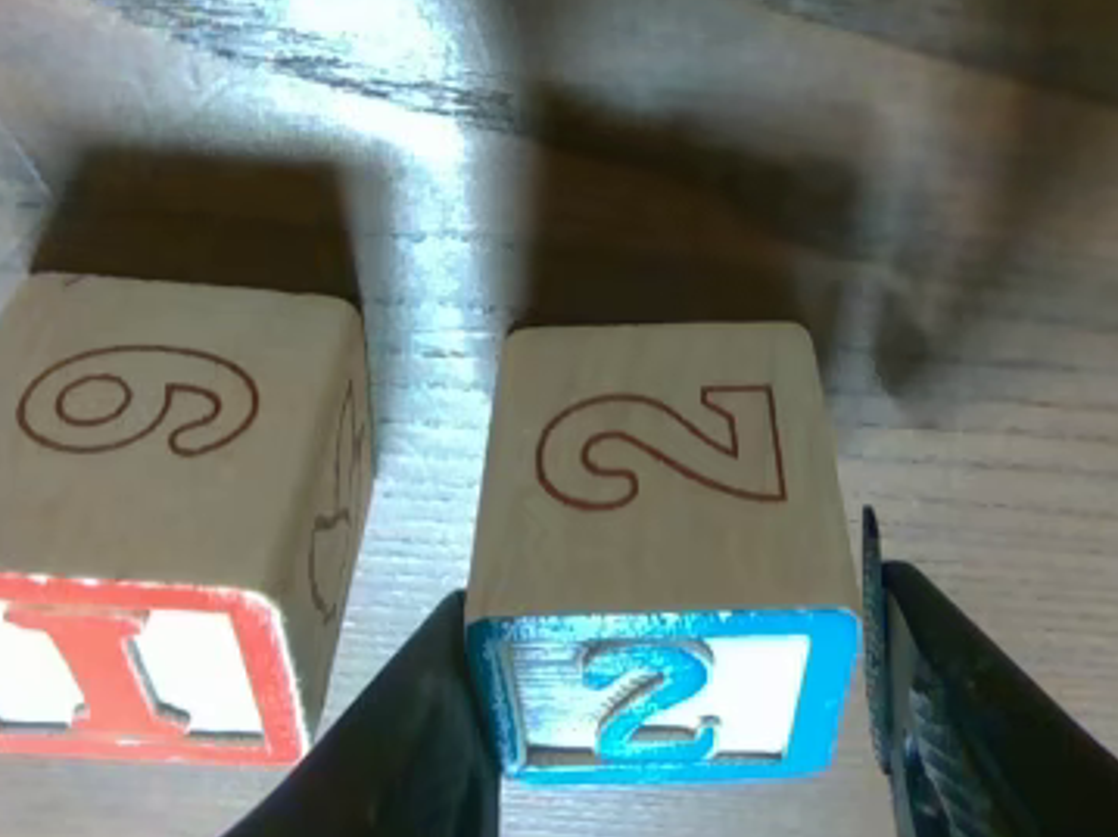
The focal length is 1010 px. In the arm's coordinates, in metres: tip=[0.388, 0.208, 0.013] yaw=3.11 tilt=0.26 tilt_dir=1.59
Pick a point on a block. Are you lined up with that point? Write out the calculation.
Block: pixel (98, 558)
Spot straight below the gripper: (651, 658)
Offset right in the image ≈ -0.039 m
Offset up in the image ≈ 0.027 m
Image right, in the arm's axes = (cos(yaw), sin(yaw)) = (cos(3.11), sin(3.11)) = (-1.000, 0.032)
Image up, in the arm's axes = (-sin(yaw), cos(yaw)) = (-0.032, -1.000)
Move = offset right * image right + offset up * image up = -0.039 * (-1.000, 0.032) + 0.027 * (-0.032, -1.000) = (0.038, -0.028) m
Target = tip + move = (0.388, 0.208) + (0.038, -0.028) = (0.426, 0.180) m
Length of the move = sqrt(0.038^2 + (-0.028)^2) = 0.047 m
Lined up (within 0.02 m)? 0.047 >= 0.02, so no
